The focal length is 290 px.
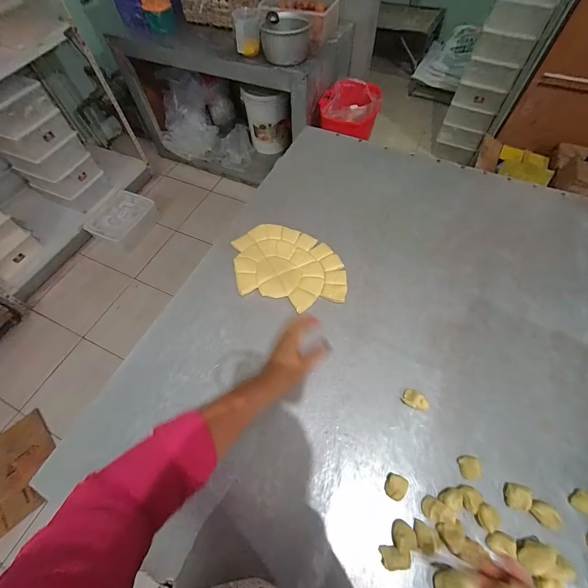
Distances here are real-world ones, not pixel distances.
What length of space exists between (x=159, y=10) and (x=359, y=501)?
7.836ft

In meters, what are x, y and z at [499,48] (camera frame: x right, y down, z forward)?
(1.187, -1.421, 1.680)

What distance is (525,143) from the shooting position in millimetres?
1738

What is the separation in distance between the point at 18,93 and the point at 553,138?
2.863 metres

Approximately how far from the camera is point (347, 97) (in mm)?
1606

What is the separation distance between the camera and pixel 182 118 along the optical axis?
82.15 inches

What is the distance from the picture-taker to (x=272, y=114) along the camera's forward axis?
1.965 metres

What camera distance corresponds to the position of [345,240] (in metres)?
0.719

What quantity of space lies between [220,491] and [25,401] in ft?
5.260

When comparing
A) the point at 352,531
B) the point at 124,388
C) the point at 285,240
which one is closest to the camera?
the point at 352,531

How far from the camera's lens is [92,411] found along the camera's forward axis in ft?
1.769

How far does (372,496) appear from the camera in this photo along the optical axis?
1.491 ft

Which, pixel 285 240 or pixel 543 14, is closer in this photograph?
pixel 285 240

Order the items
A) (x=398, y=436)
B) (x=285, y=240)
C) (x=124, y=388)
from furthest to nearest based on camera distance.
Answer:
(x=285, y=240), (x=124, y=388), (x=398, y=436)

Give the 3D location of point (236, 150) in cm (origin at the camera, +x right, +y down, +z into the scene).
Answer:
(-41.9, -104.6, 212.2)

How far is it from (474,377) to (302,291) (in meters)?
0.370

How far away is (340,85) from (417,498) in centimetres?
189.8

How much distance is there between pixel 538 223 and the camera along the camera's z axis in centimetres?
71.9

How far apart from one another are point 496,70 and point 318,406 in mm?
2285

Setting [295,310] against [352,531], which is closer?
[352,531]

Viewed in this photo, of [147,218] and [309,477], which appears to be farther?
[147,218]

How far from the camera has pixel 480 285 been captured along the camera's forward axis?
640 mm

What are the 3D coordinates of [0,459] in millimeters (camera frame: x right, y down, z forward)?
(-1310, 737, 1296)
